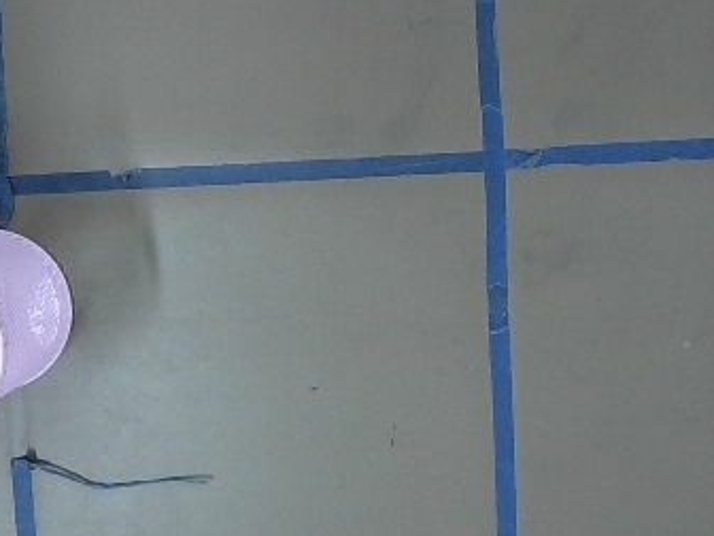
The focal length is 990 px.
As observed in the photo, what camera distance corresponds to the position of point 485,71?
47.9 centimetres

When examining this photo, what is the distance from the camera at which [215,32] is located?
18.91 inches

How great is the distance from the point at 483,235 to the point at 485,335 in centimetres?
5.0

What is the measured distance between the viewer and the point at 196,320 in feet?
1.638

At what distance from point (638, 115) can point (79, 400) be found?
0.313 m

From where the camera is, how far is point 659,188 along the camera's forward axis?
1.587ft

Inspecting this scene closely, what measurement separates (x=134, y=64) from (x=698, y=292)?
0.299 metres

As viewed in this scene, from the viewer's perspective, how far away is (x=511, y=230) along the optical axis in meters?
0.489

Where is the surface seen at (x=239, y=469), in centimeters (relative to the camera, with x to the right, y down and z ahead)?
(-6.0, 10.2, 50.9)

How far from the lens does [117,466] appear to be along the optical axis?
0.511 m

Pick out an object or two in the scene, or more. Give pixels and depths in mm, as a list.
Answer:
- cup (41,315): 462 mm

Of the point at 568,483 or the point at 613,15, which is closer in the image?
the point at 613,15

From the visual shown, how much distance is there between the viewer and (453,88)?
1.577 feet

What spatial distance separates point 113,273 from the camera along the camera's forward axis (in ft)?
1.632

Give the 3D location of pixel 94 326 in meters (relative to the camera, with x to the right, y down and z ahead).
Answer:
(-0.133, 0.030, 0.501)

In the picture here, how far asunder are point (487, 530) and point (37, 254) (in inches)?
10.41

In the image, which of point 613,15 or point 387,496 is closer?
point 613,15
